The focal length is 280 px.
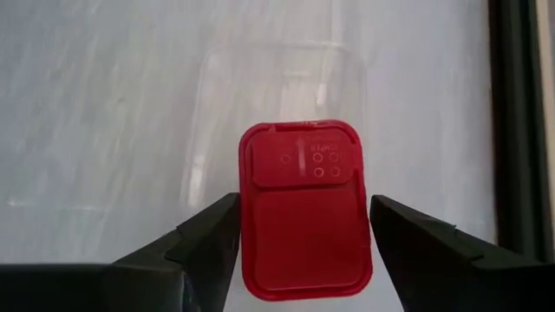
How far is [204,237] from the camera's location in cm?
7.1

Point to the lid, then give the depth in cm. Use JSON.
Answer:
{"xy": [259, 216], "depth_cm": 10.2}

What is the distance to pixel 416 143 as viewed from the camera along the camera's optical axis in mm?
200

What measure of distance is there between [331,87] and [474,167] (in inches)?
4.57

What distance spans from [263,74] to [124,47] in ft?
0.363

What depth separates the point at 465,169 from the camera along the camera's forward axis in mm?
196

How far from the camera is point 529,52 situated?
0.205 m

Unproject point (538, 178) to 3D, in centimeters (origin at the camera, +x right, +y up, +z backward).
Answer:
(16.8, -1.3, -18.2)

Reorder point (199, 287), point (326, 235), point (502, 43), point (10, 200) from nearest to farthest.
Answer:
point (199, 287)
point (326, 235)
point (10, 200)
point (502, 43)

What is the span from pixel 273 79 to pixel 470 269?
0.178 meters

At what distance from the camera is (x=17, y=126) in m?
0.202

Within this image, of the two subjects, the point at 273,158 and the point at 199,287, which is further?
the point at 273,158

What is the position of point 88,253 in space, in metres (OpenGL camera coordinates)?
(-0.127, -0.063, -0.183)

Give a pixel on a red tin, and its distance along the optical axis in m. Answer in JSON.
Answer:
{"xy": [305, 208], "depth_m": 0.103}

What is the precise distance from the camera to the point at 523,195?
0.181 meters

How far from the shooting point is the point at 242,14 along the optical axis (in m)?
0.222

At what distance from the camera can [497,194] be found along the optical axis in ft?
0.627

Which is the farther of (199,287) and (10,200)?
(10,200)

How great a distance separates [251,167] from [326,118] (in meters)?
0.111
